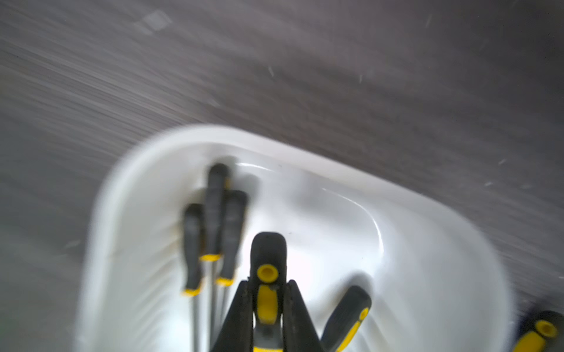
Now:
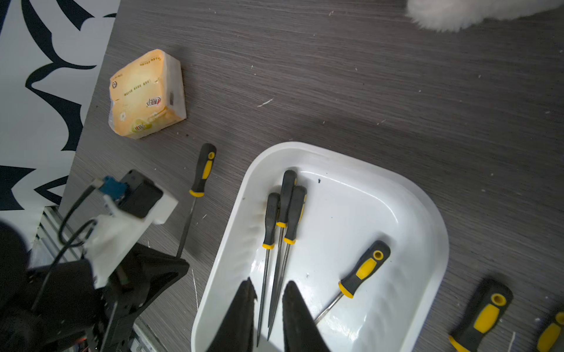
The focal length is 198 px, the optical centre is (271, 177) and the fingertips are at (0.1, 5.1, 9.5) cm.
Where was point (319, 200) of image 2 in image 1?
[270, 209]
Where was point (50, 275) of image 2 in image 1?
out of view
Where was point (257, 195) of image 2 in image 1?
[160, 212]
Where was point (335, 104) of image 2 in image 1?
[289, 34]
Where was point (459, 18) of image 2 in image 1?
out of view
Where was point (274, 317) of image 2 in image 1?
out of view
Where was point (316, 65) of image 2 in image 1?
out of view
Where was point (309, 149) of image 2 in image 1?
[245, 145]
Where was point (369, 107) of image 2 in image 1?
[348, 43]
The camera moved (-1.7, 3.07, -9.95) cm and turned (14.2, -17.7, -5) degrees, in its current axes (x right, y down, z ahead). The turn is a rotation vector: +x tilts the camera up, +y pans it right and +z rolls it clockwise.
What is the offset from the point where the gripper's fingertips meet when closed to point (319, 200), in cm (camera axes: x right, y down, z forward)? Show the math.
Match in image 1: (270, 209)
Lens distortion: small
Corrected for the turn = (270, 209) rotated by (-14.2, 17.7, 5) degrees = (330, 269)
Parallax in y = 269 - 200 = 69 px
Pixels from centre = 269 - 177 = 92 px
Depth = (focal length * move down - pixels from centre * move ahead) / parallax = (198 * 3.07 - 92 * (-9.95)) / 69 = (607.86 - (-915.4)) / 69 = 1523.26 / 69 = 22.1 cm
Right of the camera ~ 5.3 cm
Down from the camera ~ 2.4 cm
Offset = (right, down, depth) - fingertips = (5.3, 2.4, 22.1) - (0.1, 5.1, 9.5) = (5.2, -2.7, 12.6) cm
Would closing now pinch that exact spot? no
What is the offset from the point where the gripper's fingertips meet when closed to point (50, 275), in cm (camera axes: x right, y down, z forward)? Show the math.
Match in image 1: out of view, so can't triangulate
Estimated depth ~ 15.9 cm
Right of the camera ~ -17.9 cm
Down from the camera ~ 7.4 cm
Offset = (right, down, depth) - fingertips = (-17.9, 7.4, 15.9) - (0.1, 5.1, 9.5) = (-18.0, 2.3, 6.4) cm
Would closing now pinch that exact spot? no
